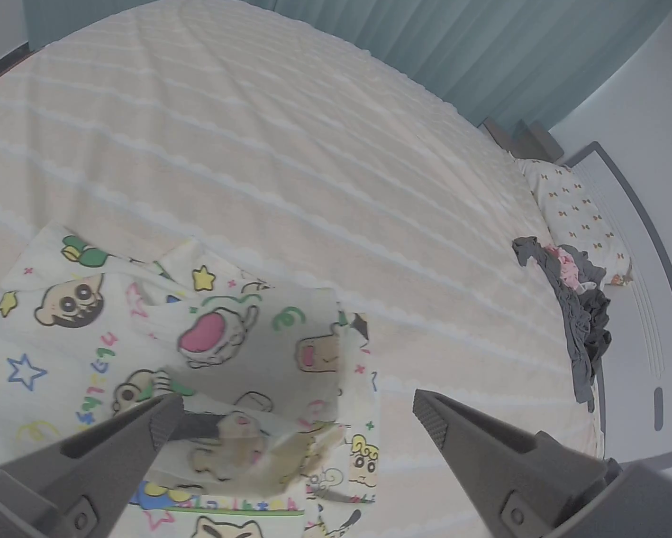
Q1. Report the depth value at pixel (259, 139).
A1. roughly 29.1 cm

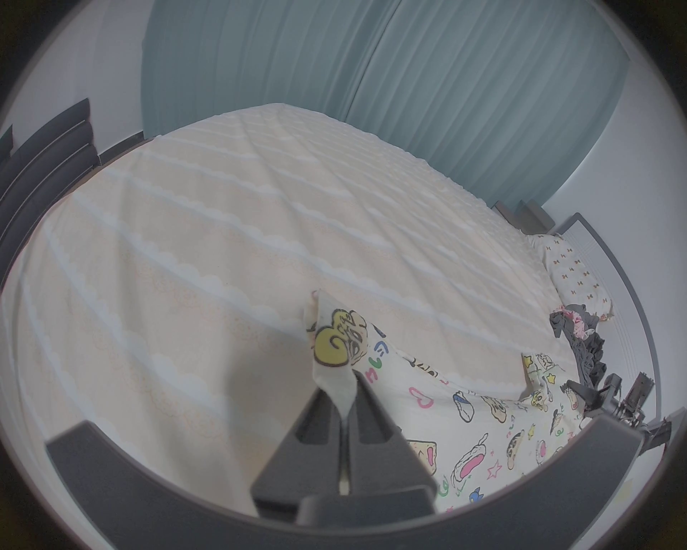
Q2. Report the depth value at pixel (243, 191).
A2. roughly 21.9 cm

